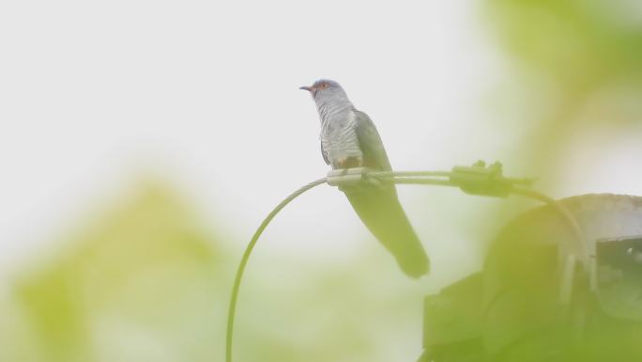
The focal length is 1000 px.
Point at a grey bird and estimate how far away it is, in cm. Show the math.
Position in the image: (372, 154)
Edges: (319, 81), (419, 276)
Size in the image = √((419 − 319)² + (276 − 81)²) = 219 px
Real size ≈ 31.0 cm
Distance = focal length × real size / size in the image = 1000 × 31.0 / 219 = 141.6 cm
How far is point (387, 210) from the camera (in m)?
1.336
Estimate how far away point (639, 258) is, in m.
0.764
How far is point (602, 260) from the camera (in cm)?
77.1
